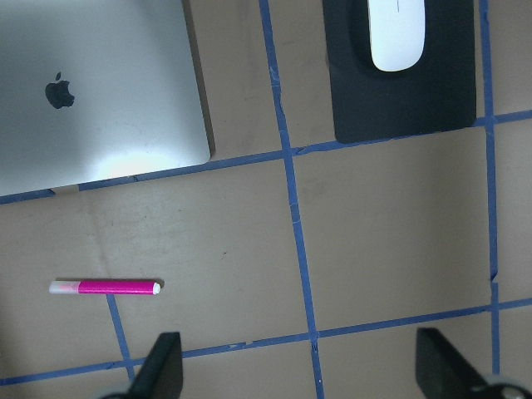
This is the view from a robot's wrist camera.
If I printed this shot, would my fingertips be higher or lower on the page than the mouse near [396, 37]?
In the shot, the fingertips appear lower than the mouse near [396, 37].
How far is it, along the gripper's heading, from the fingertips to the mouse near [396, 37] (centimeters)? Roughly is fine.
About 27 centimeters along the axis.
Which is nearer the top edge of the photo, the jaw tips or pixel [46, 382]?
The jaw tips are nearer the top of the photo than pixel [46, 382].
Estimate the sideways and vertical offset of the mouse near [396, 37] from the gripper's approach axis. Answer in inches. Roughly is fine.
Shift 5 inches right and 8 inches up.
